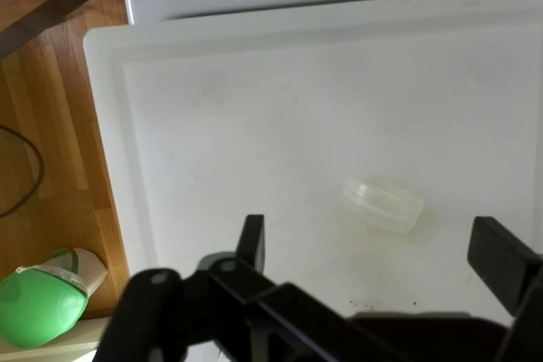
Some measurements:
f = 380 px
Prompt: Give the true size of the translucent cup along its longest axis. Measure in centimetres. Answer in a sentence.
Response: Taking its longest dimension, the translucent cup measures about 5.2 cm.

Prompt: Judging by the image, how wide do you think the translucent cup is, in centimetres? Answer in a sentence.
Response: A grasp on the translucent cup requires a jaw opening of about 3.0 cm.

